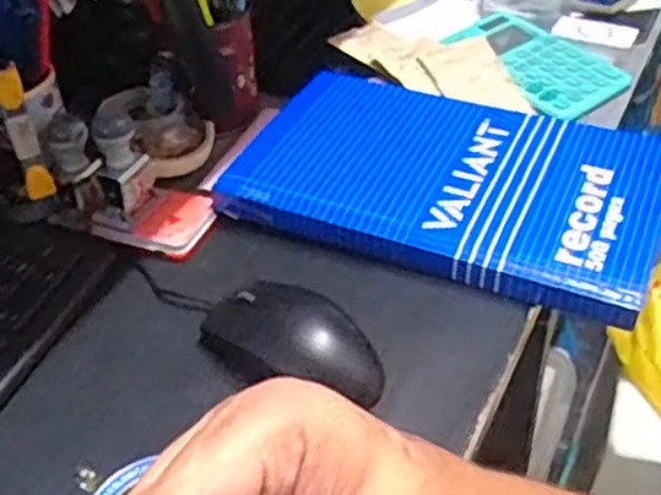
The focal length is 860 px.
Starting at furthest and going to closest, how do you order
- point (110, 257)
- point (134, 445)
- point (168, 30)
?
point (168, 30) > point (110, 257) > point (134, 445)

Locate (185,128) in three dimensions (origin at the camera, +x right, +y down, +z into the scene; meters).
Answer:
(-0.108, -0.089, 0.637)

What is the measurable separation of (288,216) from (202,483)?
0.38 m

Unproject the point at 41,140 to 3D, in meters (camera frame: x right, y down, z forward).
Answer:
(-0.195, -0.072, 0.572)

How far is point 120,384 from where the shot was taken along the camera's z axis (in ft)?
1.61

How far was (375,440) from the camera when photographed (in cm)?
22.4

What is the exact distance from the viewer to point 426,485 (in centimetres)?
22.4

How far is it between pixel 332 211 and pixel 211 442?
364 mm

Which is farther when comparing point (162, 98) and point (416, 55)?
point (416, 55)

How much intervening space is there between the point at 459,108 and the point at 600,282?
0.656 ft

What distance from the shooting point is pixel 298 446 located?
8.26 inches

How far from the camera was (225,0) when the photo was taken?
0.67 metres

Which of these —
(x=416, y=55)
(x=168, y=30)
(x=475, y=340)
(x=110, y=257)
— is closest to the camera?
(x=475, y=340)

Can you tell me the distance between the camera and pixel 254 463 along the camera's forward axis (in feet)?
0.67

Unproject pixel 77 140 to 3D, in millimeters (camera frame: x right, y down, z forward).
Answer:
(-172, -73, 578)

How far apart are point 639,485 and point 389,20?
0.48 m

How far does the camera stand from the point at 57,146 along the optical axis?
57.2 cm

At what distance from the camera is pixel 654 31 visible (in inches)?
33.54

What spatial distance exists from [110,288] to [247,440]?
1.193 ft

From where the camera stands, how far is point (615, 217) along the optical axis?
1.798 ft

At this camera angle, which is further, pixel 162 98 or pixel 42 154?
pixel 162 98

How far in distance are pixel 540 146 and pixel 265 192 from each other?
0.20m
